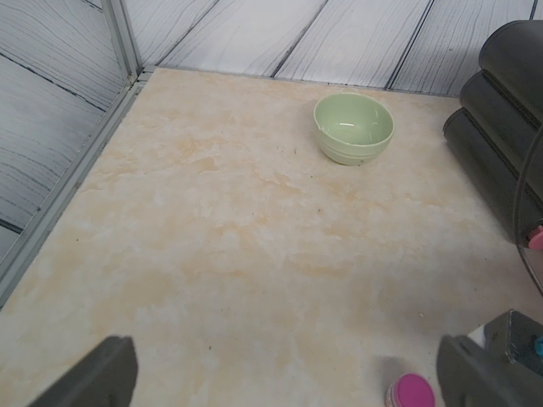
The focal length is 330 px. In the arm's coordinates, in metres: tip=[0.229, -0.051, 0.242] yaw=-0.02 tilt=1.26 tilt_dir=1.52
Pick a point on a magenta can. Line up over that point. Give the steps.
Magenta can: pixel (410, 396)
Going straight down, the gripper lands: below the image
Offset right in the image ≈ 0.125 m
Offset up in the image ≈ 0.027 m
Image right, in the arm's axes = (cos(yaw), sin(yaw)) = (cos(-0.02), sin(-0.02)) = (1.000, -0.020)
Image up, in the arm's axes = (-sin(yaw), cos(yaw)) = (0.020, 1.000)
Move = offset right × image right + offset up × image up = 0.125 × (1.000, -0.020) + 0.027 × (0.020, 1.000) = (0.126, 0.025) m
Goal = tip + move = (0.229, -0.051) + (0.126, 0.025) = (0.355, -0.026) m
Length of the move = √(0.126² + 0.025²) = 0.128 m
Lined up already (within 0.02 m)? 0.128 ≥ 0.02, so no
